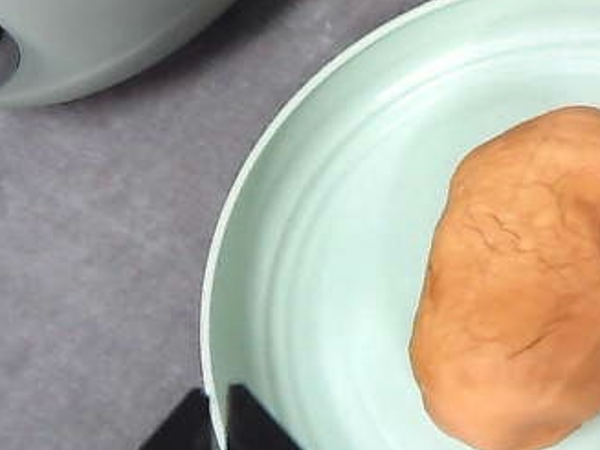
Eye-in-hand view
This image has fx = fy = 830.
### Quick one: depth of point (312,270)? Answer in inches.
10.7

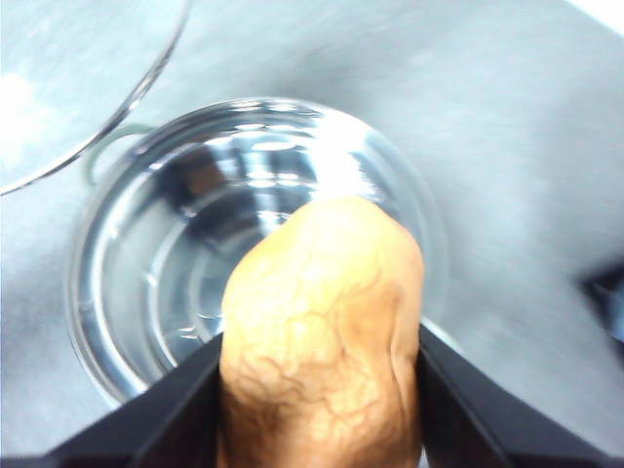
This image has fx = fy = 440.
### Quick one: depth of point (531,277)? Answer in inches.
16.6

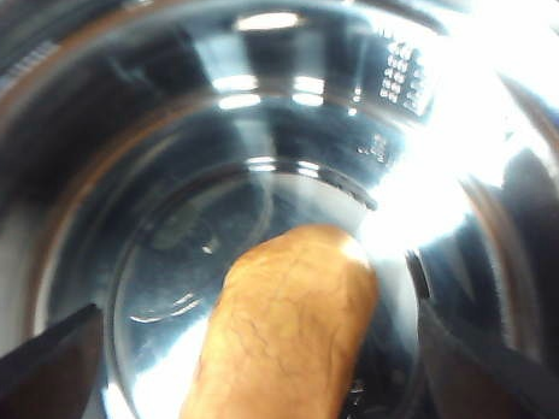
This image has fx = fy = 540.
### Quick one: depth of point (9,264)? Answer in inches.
8.0

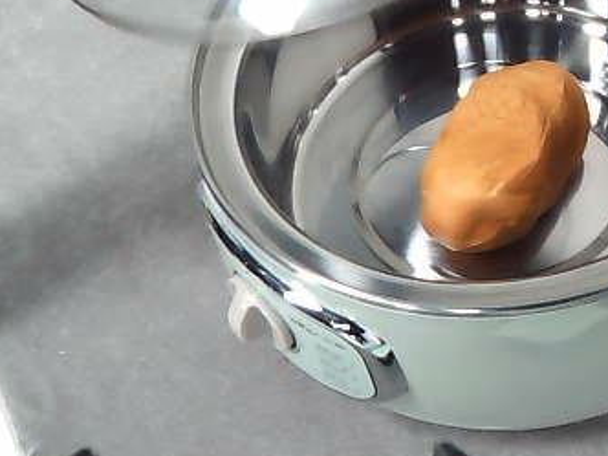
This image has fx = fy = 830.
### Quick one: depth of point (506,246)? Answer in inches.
14.8

